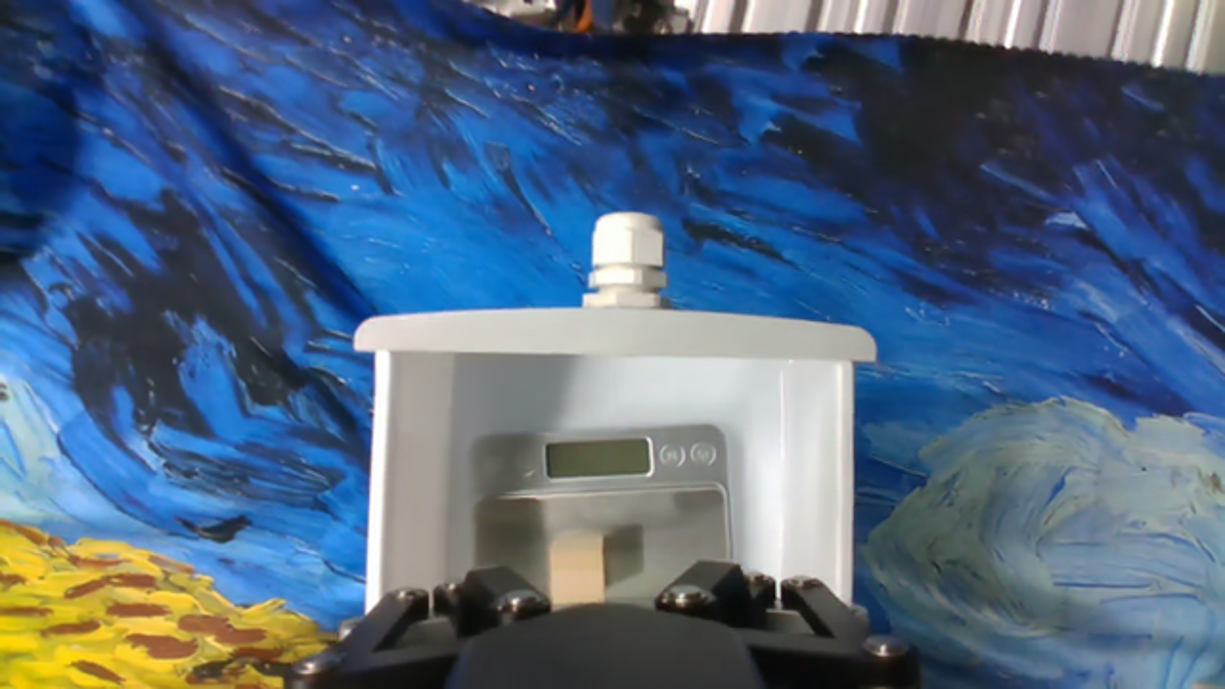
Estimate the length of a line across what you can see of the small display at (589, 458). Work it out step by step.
Real size ≈ 4.2 cm
Edge pixels: (546, 461), (649, 456)
Apparent size = √((649 − 546)² + (461 − 456)²) = 103 px
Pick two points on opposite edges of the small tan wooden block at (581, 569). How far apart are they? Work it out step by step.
Real size ≈ 2.2 cm
Edge pixels: (550, 569), (603, 569)
Apparent size = 603 − 550 = 53 px
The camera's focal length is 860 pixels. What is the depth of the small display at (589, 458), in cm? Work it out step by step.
Depth = focal length × real size / apparent size = 860 × 4.2 / 103 = 35.1 cm
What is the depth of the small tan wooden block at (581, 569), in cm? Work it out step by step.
Depth = focal length × real size / apparent size = 860 × 2.2 / 53 = 35.7 cm
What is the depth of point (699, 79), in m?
0.47
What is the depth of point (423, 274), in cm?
47.1
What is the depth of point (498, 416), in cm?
35.8
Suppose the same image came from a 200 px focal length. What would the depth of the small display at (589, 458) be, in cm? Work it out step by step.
Depth = focal length × real size / apparent size = 200 × 4.2 / 103 = 8.2 cm
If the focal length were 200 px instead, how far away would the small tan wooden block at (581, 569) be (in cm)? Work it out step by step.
Depth = focal length × real size / apparent size = 200 × 2.2 / 53 = 8.3 cm
